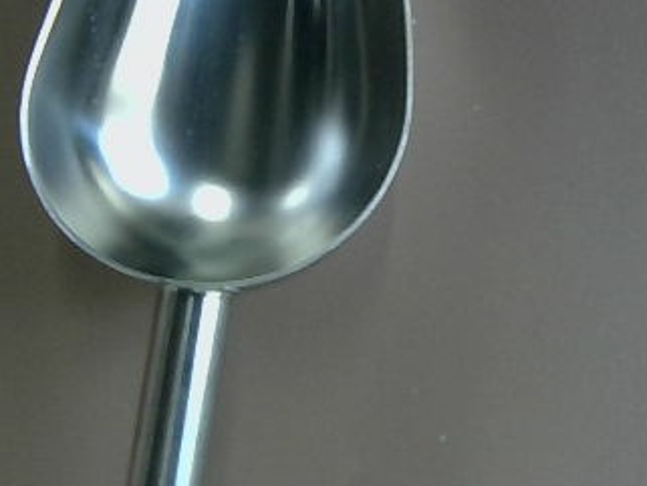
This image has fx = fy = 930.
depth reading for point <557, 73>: 26.2 cm
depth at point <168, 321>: 27.4 cm
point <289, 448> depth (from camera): 27.2 cm
